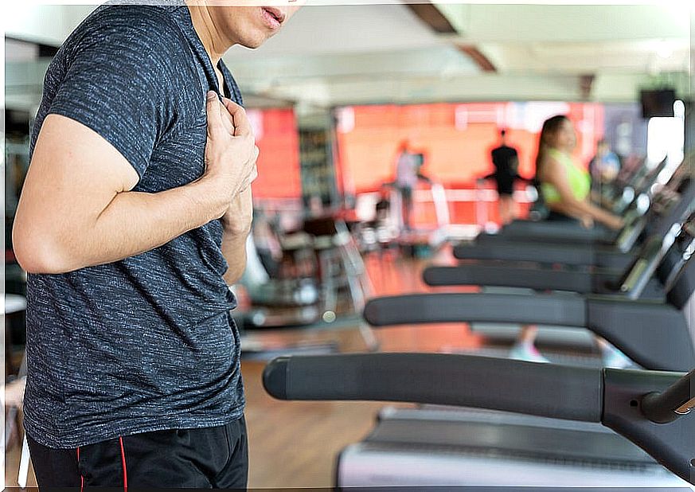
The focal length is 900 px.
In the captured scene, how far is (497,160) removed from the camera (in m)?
5.41

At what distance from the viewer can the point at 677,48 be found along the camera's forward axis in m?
2.25

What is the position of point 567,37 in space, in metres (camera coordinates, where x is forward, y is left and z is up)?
(2.39, -0.59, 0.55)

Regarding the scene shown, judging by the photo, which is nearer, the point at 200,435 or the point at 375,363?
the point at 200,435

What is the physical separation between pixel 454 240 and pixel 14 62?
3809mm

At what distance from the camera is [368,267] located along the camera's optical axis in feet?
19.3

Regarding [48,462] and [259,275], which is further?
[259,275]

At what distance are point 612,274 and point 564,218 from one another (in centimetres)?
199

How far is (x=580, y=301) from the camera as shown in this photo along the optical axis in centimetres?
184

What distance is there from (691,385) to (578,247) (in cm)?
243

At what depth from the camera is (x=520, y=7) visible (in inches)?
85.1

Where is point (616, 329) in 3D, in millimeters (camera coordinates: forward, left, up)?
(1792, -537, -166)

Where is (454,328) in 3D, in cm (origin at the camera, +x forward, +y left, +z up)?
(471, -56, -43)

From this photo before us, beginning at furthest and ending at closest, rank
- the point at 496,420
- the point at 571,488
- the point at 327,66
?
the point at 327,66 > the point at 496,420 > the point at 571,488

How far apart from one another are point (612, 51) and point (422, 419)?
1673mm

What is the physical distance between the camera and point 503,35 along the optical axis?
8.66 feet

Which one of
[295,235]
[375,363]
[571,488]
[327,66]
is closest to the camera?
[375,363]

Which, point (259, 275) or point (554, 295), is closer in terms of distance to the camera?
point (554, 295)

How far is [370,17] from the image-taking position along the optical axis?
1.79 metres

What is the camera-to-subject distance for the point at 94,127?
0.83 metres

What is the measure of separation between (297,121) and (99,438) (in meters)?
2.06

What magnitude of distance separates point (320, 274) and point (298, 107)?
2.67 meters

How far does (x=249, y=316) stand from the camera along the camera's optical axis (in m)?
5.20
